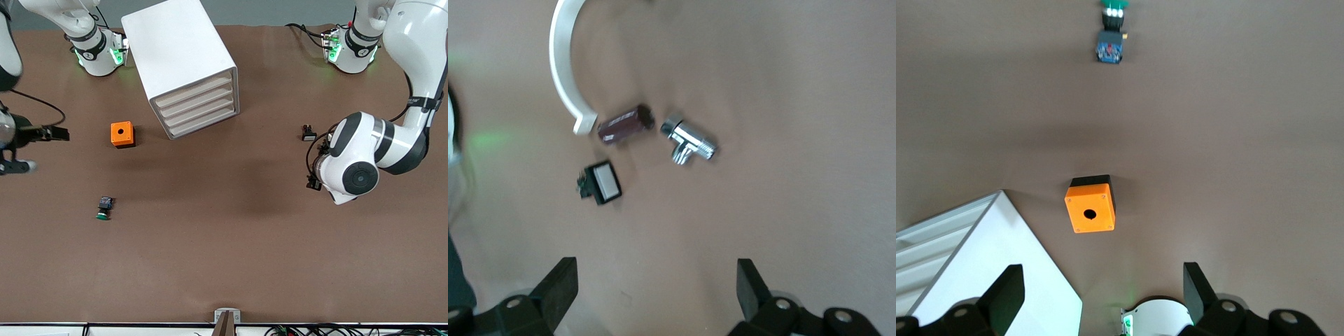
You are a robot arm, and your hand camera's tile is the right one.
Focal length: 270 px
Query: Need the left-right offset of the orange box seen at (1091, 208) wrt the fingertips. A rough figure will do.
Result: 0.04 meters to the left
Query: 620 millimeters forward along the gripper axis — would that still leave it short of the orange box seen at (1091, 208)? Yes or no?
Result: no
